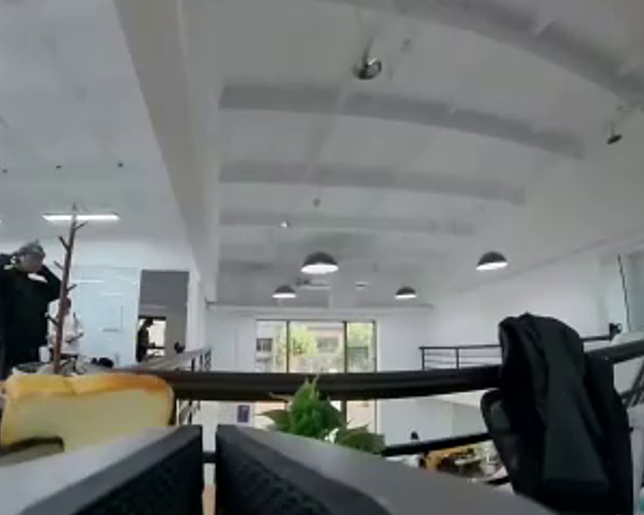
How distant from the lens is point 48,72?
218.7cm

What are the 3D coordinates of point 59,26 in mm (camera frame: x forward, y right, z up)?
(1812, -2022, 2047)

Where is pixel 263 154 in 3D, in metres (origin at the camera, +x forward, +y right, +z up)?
(4.303, -0.735, 1.410)

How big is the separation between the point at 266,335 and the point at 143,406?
617.5 centimetres

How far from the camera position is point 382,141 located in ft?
14.110

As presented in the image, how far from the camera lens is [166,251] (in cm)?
521.9

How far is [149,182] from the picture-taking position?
14.865ft

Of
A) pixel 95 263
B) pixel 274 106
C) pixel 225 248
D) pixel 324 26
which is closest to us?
pixel 324 26

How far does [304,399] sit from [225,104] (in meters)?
3.342

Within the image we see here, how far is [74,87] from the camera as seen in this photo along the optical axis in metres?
2.480

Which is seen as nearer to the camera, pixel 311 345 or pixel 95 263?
pixel 95 263

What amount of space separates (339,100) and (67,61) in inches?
108.57

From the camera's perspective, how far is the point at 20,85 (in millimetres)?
2178

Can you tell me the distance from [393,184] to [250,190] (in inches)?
86.17

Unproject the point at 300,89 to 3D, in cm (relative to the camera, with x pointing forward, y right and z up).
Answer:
(327.0, -14.7, 175.3)

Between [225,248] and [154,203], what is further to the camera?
[225,248]

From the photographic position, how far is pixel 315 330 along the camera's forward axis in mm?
6479

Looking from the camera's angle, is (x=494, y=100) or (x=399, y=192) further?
(x=399, y=192)

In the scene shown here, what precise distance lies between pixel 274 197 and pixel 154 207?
2244mm

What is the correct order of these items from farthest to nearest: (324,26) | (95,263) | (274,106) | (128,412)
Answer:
(95,263) → (274,106) → (324,26) → (128,412)

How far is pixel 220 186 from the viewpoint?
473.0cm

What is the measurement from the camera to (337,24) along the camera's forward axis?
2548 millimetres

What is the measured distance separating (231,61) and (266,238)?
156.06 inches
